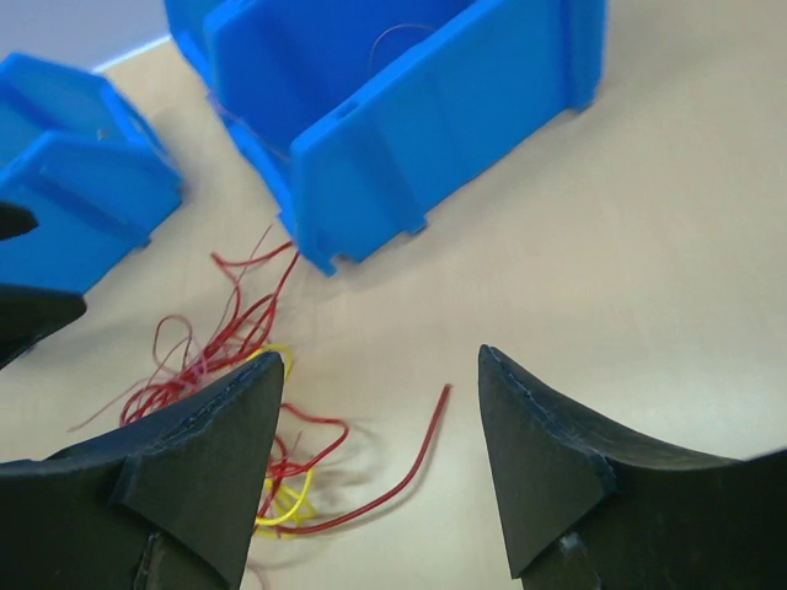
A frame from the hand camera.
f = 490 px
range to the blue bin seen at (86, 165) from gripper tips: 31.5 cm
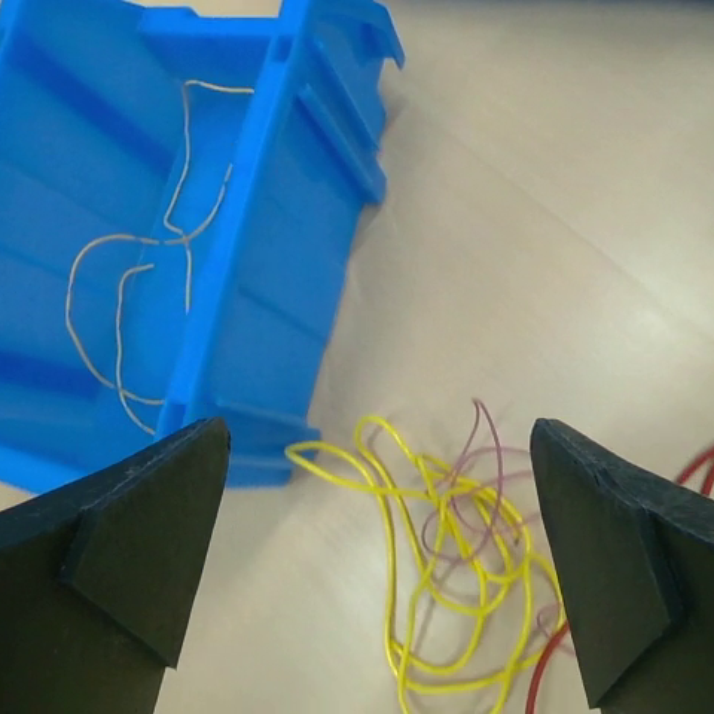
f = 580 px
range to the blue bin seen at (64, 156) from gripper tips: 23.5 cm
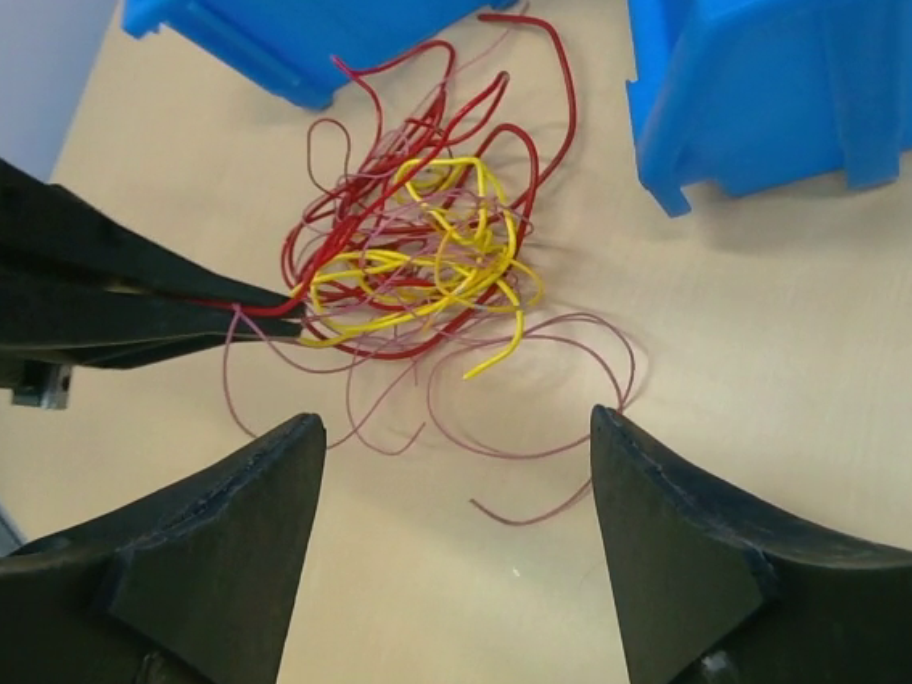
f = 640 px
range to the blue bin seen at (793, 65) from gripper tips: 12.8 cm
